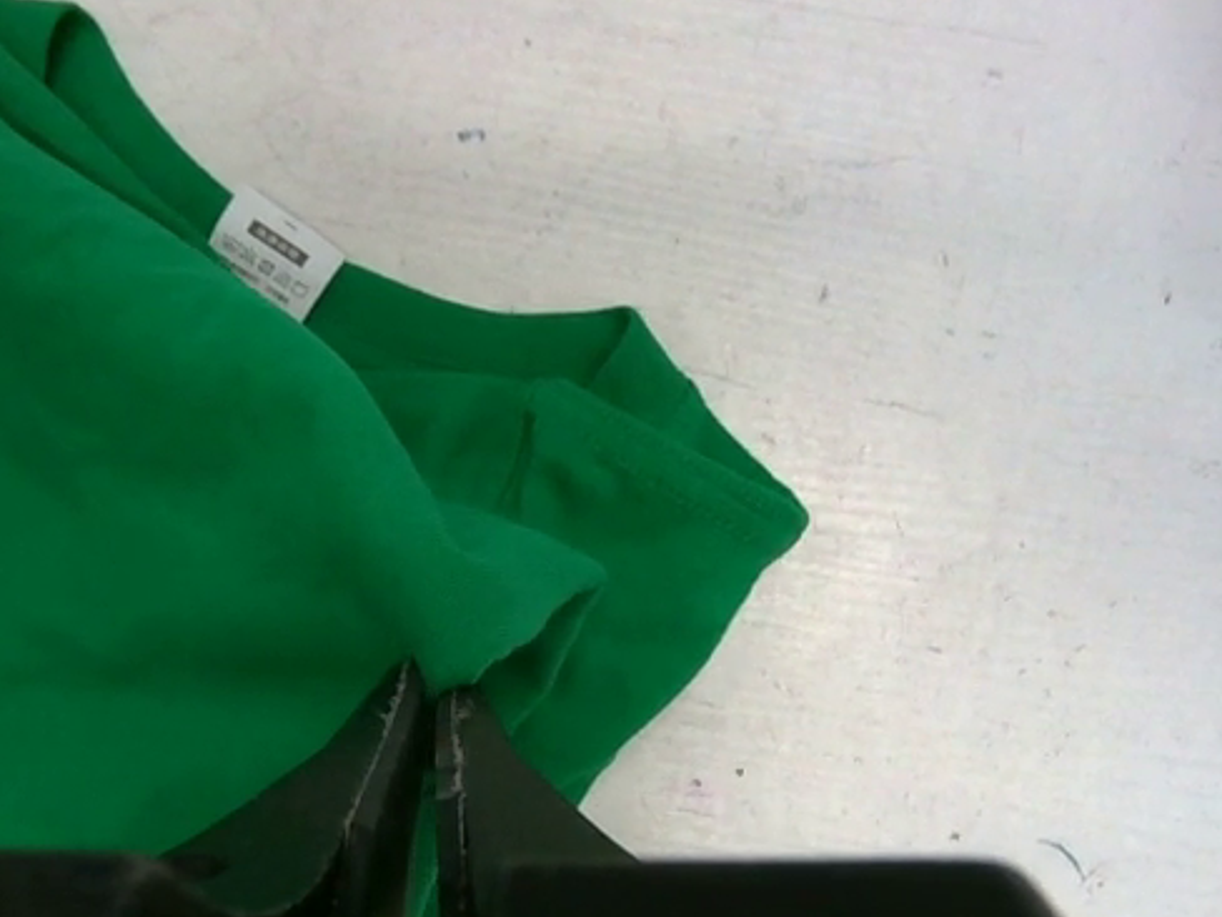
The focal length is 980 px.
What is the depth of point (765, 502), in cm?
21.8
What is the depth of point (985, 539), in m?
0.24
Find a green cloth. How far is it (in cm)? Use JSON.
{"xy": [56, 537], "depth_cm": 21.2}
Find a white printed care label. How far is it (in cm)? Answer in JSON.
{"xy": [261, 241], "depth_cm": 24.4}
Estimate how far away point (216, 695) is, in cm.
20.1
